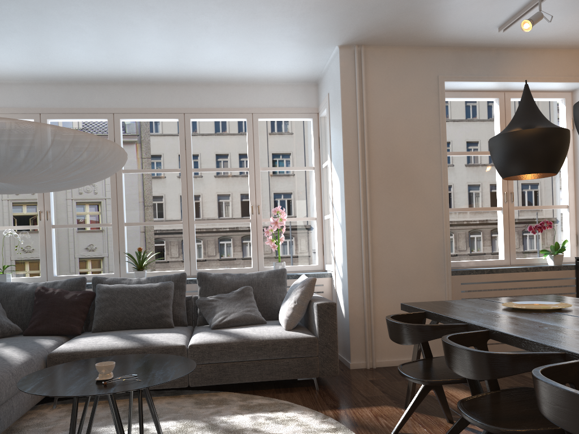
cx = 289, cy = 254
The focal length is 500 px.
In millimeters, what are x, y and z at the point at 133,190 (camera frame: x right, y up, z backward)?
(-18329, 7491, -58621)

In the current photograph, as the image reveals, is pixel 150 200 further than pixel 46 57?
Yes

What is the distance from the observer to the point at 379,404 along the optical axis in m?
3.34

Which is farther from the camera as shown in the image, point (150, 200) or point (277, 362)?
point (150, 200)

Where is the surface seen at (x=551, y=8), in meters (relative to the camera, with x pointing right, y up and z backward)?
(1.97, 1.85, -3.76)

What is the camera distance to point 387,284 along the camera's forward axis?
4.37 metres

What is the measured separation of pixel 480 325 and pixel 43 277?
4.19m

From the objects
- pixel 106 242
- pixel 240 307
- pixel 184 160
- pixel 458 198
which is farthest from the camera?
pixel 106 242

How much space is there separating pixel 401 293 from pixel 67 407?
279cm

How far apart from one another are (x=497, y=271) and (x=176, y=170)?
3229 millimetres

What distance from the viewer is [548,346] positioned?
1.79 m

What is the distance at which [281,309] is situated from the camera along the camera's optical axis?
4034 millimetres

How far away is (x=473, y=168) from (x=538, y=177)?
165 feet

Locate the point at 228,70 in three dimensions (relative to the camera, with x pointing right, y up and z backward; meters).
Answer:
(-0.58, 1.76, -4.79)

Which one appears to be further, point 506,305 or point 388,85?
point 388,85

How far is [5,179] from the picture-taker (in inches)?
95.1

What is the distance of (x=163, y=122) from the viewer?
5940 cm

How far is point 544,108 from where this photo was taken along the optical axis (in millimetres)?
48362

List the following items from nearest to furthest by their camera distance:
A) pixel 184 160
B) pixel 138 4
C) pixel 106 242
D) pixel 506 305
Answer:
1. pixel 506 305
2. pixel 138 4
3. pixel 184 160
4. pixel 106 242

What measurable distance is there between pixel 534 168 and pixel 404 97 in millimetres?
1984

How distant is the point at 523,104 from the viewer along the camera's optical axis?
9.06ft

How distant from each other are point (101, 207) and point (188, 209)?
57712mm

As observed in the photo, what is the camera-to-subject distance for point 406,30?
13.2 feet
